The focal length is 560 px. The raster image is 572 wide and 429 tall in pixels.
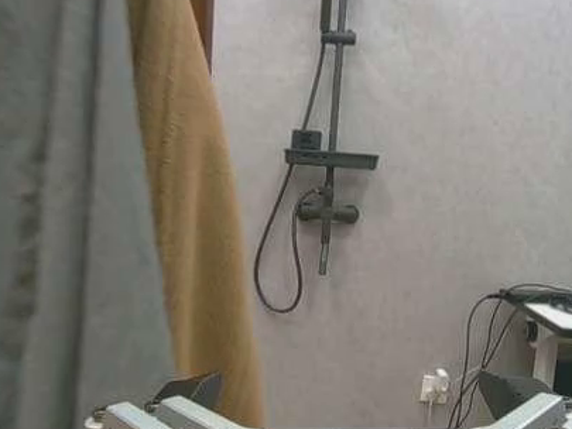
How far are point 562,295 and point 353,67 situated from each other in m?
0.914

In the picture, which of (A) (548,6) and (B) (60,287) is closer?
(B) (60,287)

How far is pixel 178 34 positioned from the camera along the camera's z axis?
1.156ft

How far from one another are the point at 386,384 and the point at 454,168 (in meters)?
0.730

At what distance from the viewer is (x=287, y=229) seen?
1.776 m

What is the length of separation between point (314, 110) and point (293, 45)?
0.208 metres

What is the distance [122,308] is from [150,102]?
0.121 m

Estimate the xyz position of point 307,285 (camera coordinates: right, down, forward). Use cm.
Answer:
(6.9, 23.1, 178.4)

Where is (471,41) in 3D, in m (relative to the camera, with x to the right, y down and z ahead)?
(0.567, -0.528, 1.708)

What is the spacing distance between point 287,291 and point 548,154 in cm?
92.7

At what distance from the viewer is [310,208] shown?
1.720 meters

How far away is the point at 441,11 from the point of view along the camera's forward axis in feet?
5.619

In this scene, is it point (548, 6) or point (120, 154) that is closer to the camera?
point (120, 154)

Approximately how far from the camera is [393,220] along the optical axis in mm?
1752

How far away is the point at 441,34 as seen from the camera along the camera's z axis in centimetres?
171.5

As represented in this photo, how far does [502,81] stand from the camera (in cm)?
170.4

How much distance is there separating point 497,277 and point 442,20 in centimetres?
81.6

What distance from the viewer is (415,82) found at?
68.05 inches

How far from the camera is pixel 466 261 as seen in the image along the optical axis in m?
1.737

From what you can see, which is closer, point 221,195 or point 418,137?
point 221,195

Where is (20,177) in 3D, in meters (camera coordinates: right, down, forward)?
(-0.146, -0.020, 0.319)
